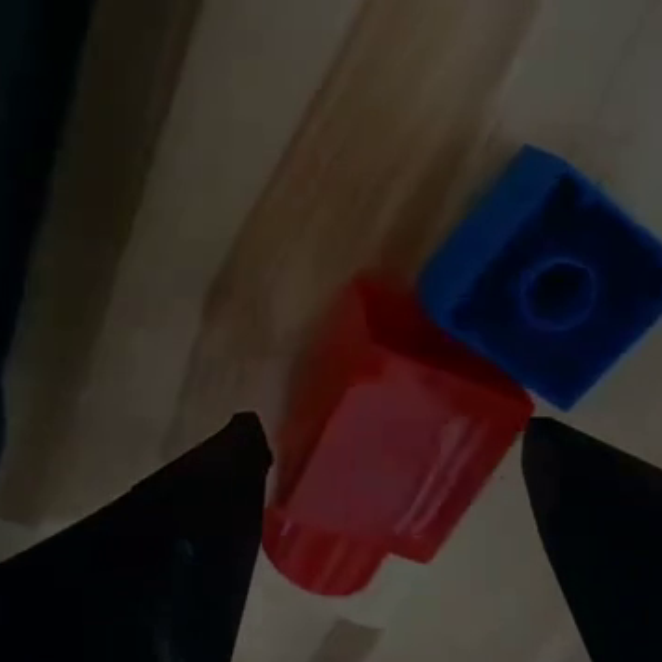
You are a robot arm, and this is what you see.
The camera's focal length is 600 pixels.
Operator: To make the small square blue block at [551, 281]'s bounding box enclose the red block at [408, 415] as well, do you extend it on the left or right side?
Robot: left
Operator: Measured horizontally, which side edge of the photo is a longer distance from the small square blue block at [551, 281]: left or right?
Robot: left
